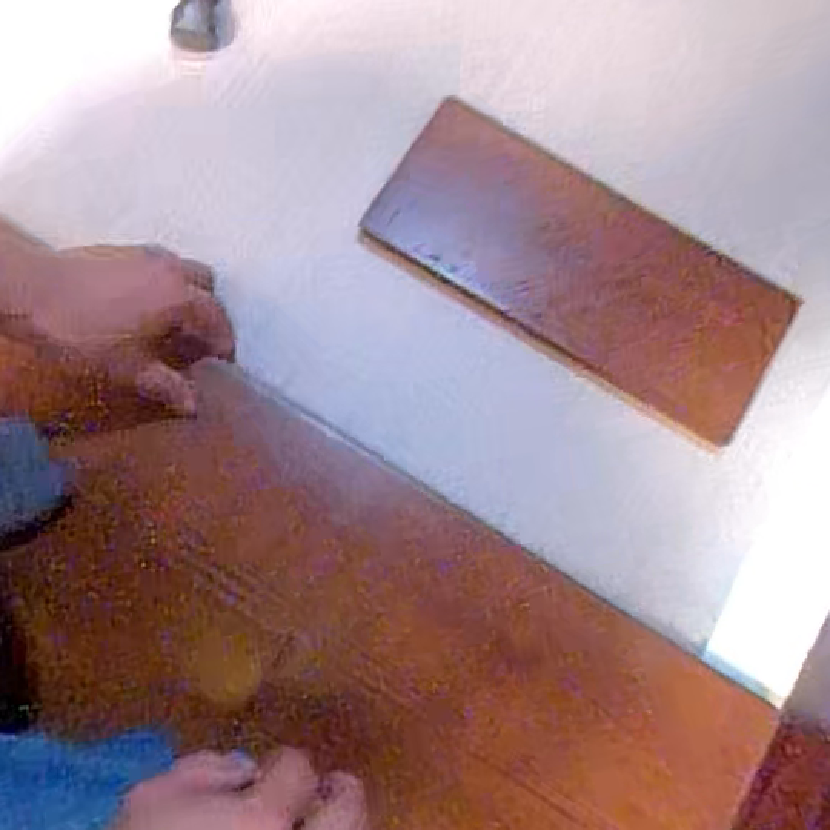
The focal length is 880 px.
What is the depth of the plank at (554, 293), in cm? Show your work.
Edges: (397, 165), (764, 378)
True span ≈ 30.2 cm
Span in pixels = √((764 - 397)² + (378 - 165)²) = 424 px
Depth = focal length · true span / span in pixels = 880 · 30.2 / 424 = 62.7 cm
